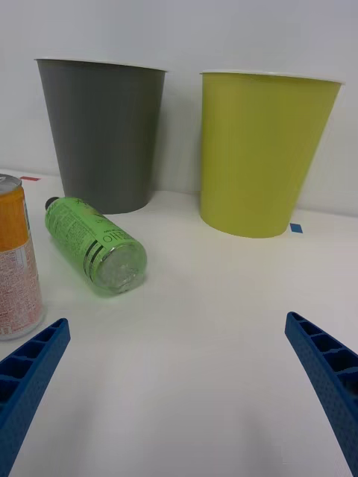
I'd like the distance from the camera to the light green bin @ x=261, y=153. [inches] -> 15.7 in from the camera.
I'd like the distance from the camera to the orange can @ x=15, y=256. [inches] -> 8.7 in from the camera.
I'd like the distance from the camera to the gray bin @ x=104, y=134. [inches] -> 17.3 in from the camera.
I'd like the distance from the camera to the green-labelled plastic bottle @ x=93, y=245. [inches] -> 11.7 in from the camera.
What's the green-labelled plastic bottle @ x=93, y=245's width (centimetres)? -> Around 6.8 cm across.
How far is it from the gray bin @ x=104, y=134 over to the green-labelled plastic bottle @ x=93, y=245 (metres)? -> 0.220 m
